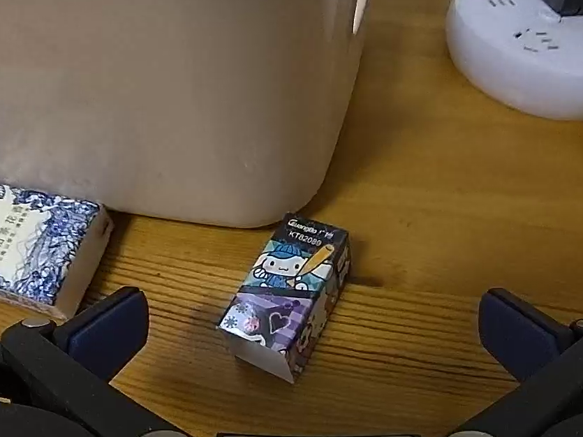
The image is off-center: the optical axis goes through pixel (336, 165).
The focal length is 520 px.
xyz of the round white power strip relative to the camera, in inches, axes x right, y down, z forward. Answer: (4.3, -2.5, 9.4)
